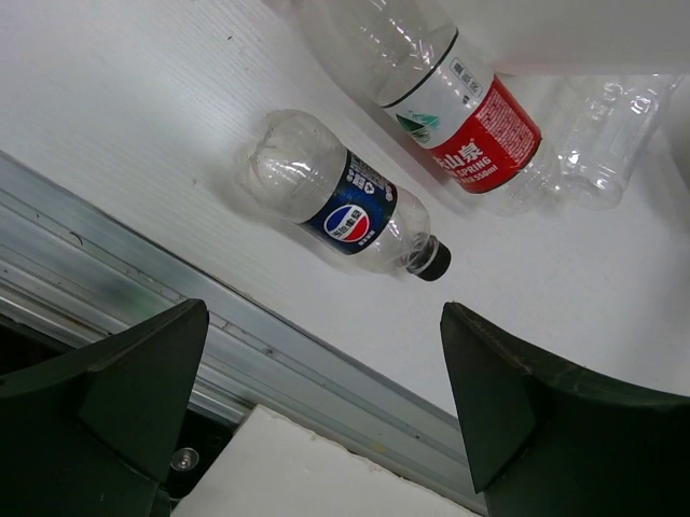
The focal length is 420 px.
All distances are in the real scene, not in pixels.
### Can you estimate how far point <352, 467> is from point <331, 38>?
Looks like 33.8 cm.

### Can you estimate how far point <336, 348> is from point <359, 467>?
Looks like 12.1 cm.

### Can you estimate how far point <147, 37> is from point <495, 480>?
Looks like 27.0 cm.

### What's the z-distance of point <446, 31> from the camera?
The depth is 23.5 cm.

